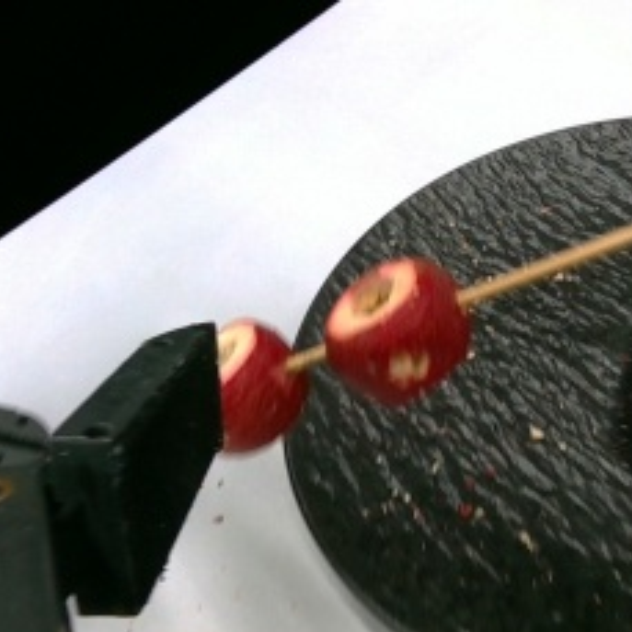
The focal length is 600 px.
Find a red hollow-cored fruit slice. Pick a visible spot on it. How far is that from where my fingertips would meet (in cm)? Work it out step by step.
Where the fingertips would meet: pixel (421, 365), depth ≈ 11.2 cm
Red hollow-cored fruit slice: pixel (263, 390), depth ≈ 12.5 cm
Forward = object depth − fingertip depth = 12.5 − 11.2 = 1.3 cm
Right of the fingertips ≈ -3.2 cm
Down from the fingertips ≈ 0.6 cm
Distance = √(forward² + right² + down²) = √(1.3² + (-3.2)² + 0.6²) = 3.5 cm
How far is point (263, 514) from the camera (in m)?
0.20
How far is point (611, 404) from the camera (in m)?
0.18
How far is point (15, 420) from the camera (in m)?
0.18
